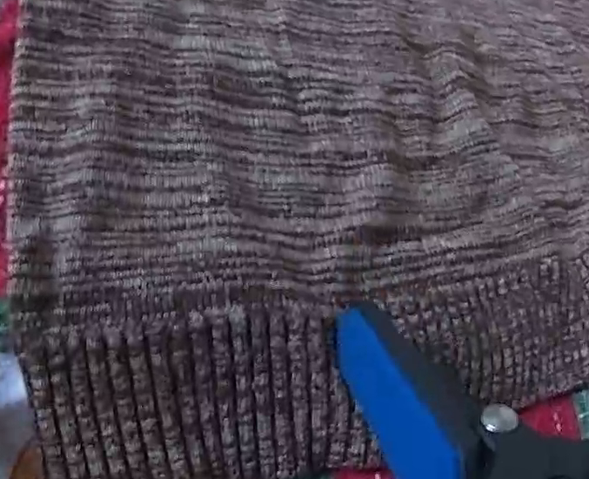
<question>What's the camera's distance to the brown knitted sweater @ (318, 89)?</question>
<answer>15.9 cm or so.</answer>
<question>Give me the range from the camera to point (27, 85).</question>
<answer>Roughly 11.7 cm.</answer>
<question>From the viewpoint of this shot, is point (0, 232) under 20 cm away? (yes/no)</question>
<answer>yes</answer>
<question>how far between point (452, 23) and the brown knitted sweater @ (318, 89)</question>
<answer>That's roughly 9.9 cm.</answer>
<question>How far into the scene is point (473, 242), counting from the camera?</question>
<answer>Roughly 15.8 cm from the viewpoint.</answer>
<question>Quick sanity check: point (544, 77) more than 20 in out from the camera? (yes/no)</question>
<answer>no</answer>
